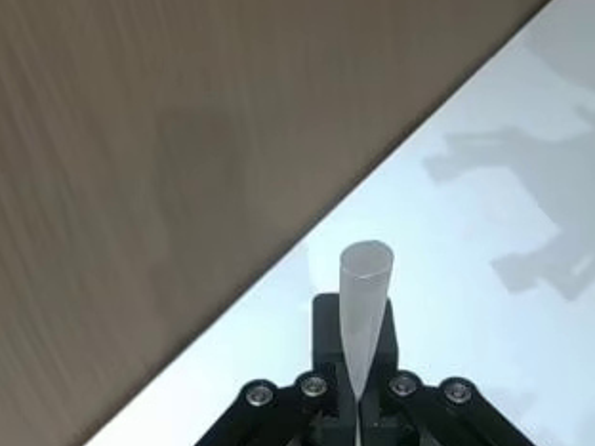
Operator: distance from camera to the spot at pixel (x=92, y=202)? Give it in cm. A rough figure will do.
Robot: 37 cm
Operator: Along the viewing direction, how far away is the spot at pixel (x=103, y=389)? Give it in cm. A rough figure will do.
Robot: 43 cm
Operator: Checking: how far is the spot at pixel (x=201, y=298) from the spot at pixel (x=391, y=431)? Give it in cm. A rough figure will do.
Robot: 33 cm
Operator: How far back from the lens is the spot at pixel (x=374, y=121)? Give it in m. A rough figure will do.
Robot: 0.56 m
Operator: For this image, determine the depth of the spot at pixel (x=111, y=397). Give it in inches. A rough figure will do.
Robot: 17 in
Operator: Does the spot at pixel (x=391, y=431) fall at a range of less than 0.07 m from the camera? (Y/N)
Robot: N
